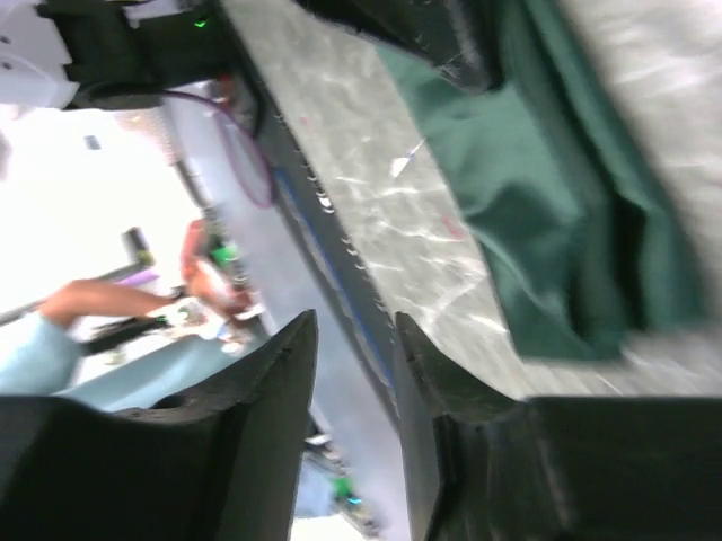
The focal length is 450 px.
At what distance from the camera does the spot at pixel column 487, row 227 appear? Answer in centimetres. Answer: 18.5 cm.
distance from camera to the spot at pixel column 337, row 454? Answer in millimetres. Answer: 817 mm.
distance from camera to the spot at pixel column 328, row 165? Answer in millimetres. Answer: 344 mm.
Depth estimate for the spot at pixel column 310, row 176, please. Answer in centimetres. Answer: 38.4 cm.
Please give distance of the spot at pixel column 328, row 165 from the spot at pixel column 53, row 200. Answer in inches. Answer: 93.9 in.
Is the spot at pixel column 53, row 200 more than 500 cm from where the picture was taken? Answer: No.
